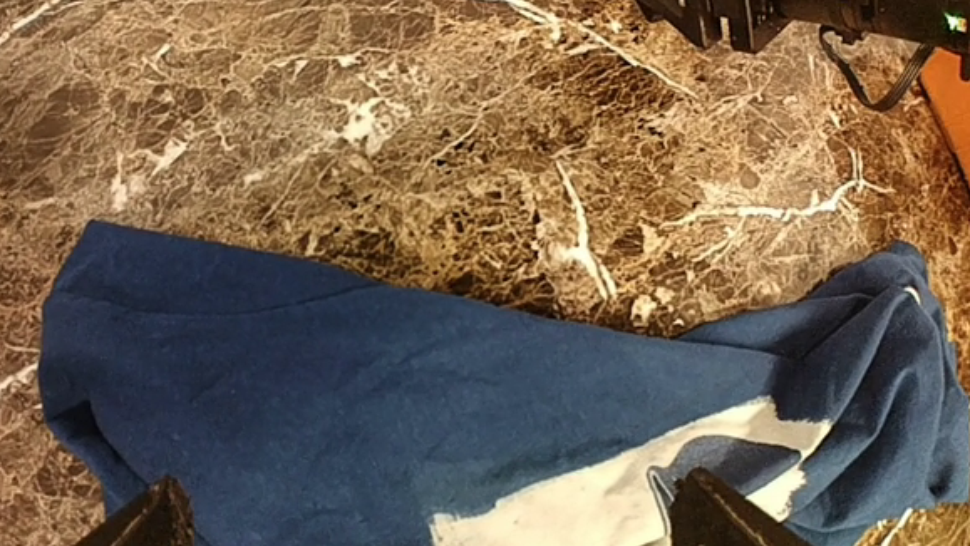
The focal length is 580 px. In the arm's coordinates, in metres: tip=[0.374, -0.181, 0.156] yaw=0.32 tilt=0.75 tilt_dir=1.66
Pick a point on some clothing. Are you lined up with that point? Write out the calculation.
Clothing: pixel (377, 446)
Where the gripper would land, going straight down: (376, 457)
Offset right in the picture ≈ 0.000 m
Offset up in the picture ≈ 0.004 m
Picture right, in the arm's axes = (cos(yaw), sin(yaw)) = (cos(0.32), sin(0.32)) = (0.949, 0.315)
Picture up, in the arm's axes = (-sin(yaw), cos(yaw)) = (-0.315, 0.949)
Move = offset right · picture right + offset up · picture up = 0.000 · (0.949, 0.315) + 0.004 · (-0.315, 0.949) = (-0.001, 0.004) m
New position = tip + move = (0.374, -0.181) + (-0.001, 0.004) = (0.373, -0.177) m
Length of the move = √((-0.001)² + 0.004²) = 0.004 m
Lined up (within 0.02 m)? 0.004 < 0.02, so yes
